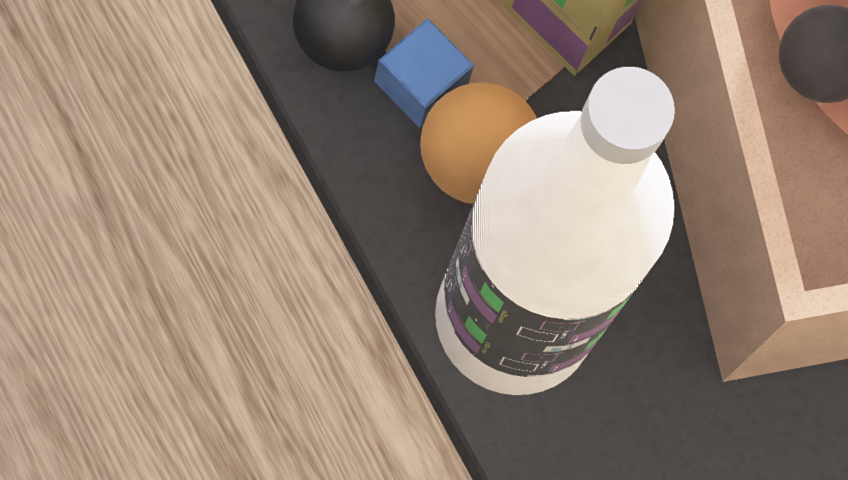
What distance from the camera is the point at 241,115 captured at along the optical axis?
205.3cm

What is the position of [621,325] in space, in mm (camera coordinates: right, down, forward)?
(93, 40, 1077)

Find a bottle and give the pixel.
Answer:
[559, 237]

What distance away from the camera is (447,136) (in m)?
1.039

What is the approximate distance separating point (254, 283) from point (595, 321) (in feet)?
3.604

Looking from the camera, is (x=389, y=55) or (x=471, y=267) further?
(x=389, y=55)

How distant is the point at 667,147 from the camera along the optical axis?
1098 mm

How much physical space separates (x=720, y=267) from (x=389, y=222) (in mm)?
158

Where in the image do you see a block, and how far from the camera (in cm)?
(422,71), 106.5 cm

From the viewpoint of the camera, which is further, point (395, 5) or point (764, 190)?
point (395, 5)

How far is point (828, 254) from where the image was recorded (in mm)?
1091

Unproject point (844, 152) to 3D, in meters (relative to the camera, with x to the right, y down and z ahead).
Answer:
(0.204, -0.042, 1.105)

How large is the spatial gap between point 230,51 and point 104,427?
1.188 ft

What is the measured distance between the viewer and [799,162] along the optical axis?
1.102m

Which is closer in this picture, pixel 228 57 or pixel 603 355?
pixel 603 355

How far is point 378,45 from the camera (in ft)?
3.494

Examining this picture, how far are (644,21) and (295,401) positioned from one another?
3.101 feet

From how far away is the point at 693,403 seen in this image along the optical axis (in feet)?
3.510

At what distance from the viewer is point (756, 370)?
1.060 metres
